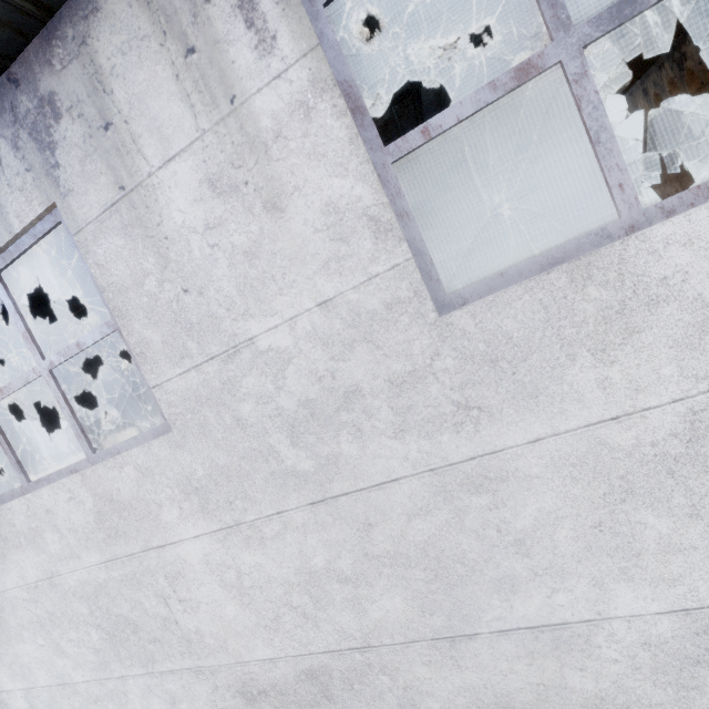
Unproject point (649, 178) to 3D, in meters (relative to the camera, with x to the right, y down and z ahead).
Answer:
(9.46, -5.63, 11.36)

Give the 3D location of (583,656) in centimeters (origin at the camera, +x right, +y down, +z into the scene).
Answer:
(159, 210, 246)

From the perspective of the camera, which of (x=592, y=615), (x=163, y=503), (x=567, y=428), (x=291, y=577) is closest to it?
(x=567, y=428)

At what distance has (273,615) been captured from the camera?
3.16 meters

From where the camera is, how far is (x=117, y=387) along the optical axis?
9.99 metres

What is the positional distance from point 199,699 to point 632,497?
452 centimetres

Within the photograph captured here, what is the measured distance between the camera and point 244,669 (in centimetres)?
340

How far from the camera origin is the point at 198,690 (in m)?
3.65

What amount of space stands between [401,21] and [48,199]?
163 inches

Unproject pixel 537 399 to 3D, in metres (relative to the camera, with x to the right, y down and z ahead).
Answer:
(1.14, 0.28, 2.20)

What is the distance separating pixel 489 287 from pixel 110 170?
289cm

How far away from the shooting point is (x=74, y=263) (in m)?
6.59

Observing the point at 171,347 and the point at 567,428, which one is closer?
the point at 567,428

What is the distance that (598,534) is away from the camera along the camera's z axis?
2266mm

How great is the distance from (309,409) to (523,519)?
1.64 metres

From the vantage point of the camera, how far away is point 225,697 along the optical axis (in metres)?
3.56

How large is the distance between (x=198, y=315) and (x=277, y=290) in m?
0.70

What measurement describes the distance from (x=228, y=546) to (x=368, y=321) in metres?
2.38

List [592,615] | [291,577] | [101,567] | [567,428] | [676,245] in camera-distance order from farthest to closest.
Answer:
1. [101,567]
2. [291,577]
3. [592,615]
4. [567,428]
5. [676,245]

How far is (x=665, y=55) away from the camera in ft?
29.0

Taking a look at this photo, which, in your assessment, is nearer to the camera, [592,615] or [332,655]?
[592,615]

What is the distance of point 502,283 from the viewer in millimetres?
2172

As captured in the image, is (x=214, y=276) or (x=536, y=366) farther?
(x=214, y=276)
